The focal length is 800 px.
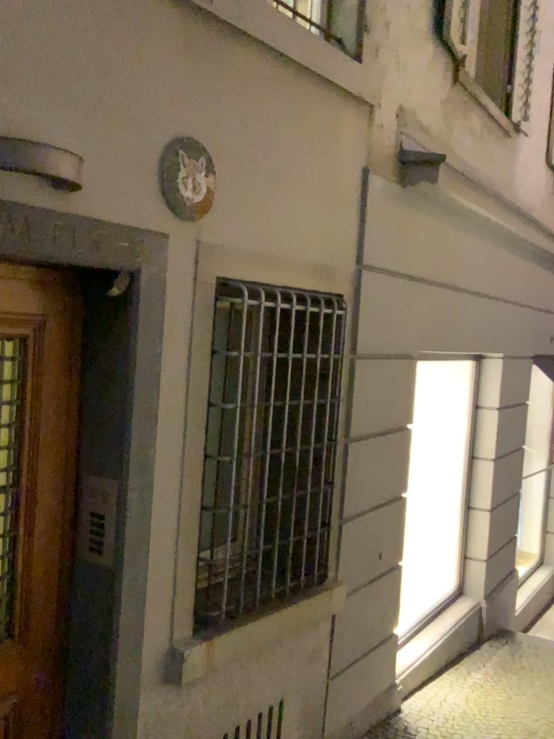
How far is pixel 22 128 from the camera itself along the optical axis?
7.32 ft

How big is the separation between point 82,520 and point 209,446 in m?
0.54

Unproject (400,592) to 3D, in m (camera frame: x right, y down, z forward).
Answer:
(0.73, 1.33, 4.75)

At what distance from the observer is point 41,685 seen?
2751 millimetres

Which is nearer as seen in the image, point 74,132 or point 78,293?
point 74,132

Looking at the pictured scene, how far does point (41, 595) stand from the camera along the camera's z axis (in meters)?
2.72

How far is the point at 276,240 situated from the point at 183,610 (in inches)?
59.7

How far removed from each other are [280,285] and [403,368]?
4.40 feet

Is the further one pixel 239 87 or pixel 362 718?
pixel 362 718

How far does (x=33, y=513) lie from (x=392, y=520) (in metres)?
2.39

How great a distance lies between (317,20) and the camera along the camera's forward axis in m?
3.64

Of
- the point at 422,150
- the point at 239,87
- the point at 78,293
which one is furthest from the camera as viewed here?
the point at 422,150

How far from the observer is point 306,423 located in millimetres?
3533

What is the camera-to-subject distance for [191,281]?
113 inches

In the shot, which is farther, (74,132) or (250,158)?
(250,158)

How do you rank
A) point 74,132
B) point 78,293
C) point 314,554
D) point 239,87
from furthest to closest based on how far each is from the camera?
point 314,554 → point 239,87 → point 78,293 → point 74,132

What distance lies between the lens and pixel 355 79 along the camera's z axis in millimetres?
3614

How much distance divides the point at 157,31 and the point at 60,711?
236 cm

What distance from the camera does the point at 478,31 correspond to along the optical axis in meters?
4.88

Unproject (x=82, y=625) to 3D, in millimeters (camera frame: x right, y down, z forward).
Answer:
(-675, 889, 2735)

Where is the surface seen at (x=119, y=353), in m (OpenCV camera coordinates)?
(-0.53, -0.06, 2.66)

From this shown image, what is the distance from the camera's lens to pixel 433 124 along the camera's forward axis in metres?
4.49

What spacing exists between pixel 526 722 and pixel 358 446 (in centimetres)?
205
